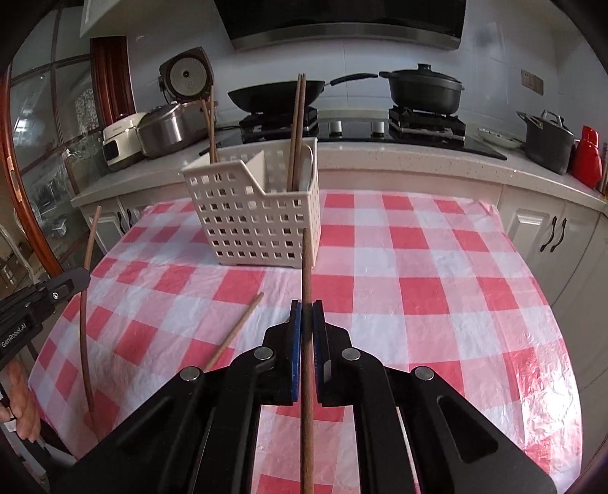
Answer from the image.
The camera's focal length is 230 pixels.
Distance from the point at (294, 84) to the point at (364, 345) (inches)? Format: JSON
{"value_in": 24.1}

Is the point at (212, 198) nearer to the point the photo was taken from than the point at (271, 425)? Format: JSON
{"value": false}

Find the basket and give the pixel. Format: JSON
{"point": [258, 228]}

